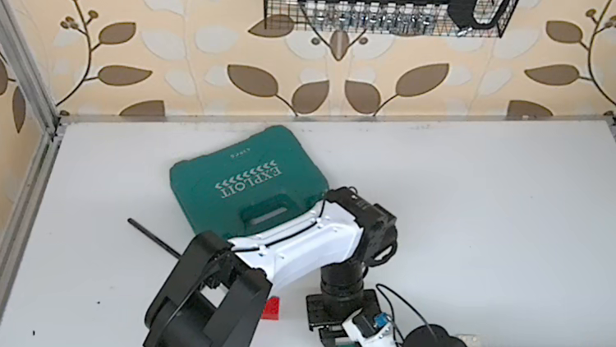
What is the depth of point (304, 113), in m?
1.27
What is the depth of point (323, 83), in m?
1.20
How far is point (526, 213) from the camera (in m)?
1.09
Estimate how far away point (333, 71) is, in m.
1.18
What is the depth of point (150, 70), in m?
1.17
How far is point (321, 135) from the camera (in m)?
1.23
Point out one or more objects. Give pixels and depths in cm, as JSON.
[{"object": "black allen key", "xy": [172, 251], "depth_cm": 103.5}, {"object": "green plastic tool case", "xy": [255, 183], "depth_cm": 106.5}]
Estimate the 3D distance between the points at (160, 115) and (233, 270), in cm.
73.3
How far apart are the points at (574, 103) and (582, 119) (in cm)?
3.8
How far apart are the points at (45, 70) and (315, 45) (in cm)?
53.0
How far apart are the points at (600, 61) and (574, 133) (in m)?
0.15
